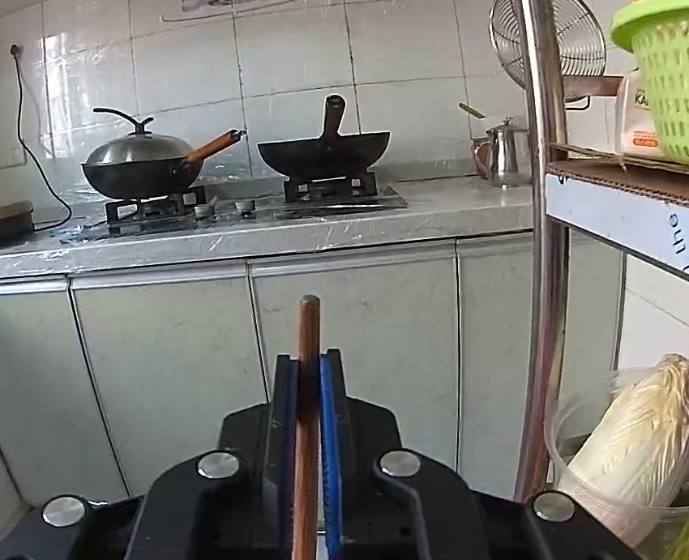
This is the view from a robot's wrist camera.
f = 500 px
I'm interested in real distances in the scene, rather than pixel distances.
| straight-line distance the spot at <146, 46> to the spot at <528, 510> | 5.2 ft |
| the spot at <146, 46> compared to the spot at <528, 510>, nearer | the spot at <528, 510> |
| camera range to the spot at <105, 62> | 4.4 ft |
